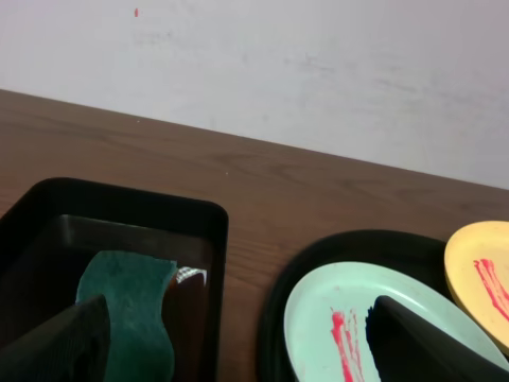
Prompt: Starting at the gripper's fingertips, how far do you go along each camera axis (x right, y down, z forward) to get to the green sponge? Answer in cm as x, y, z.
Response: (-8.6, 3.1, 17.0)

